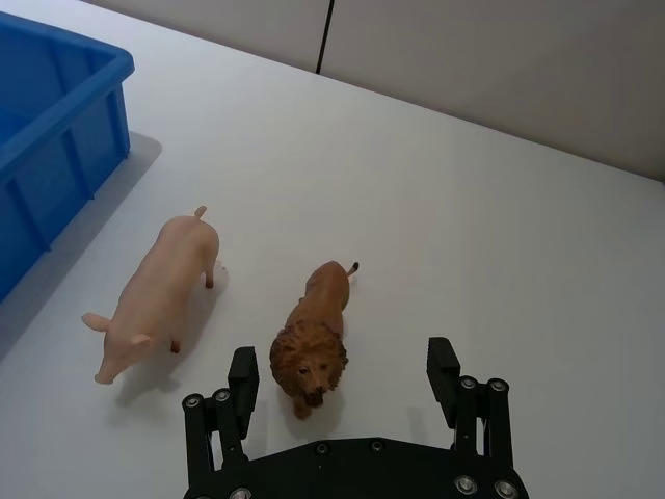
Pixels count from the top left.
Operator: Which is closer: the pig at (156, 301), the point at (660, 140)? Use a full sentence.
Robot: Depth-wise, of the pig at (156, 301) and the point at (660, 140), the nearer is the pig at (156, 301).
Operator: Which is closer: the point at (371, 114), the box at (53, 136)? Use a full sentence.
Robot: Depth-wise, of the point at (371, 114) and the box at (53, 136), the nearer is the box at (53, 136).
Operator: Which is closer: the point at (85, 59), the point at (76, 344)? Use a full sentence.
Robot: Depth-wise, of the point at (85, 59) and the point at (76, 344), the nearer is the point at (76, 344).
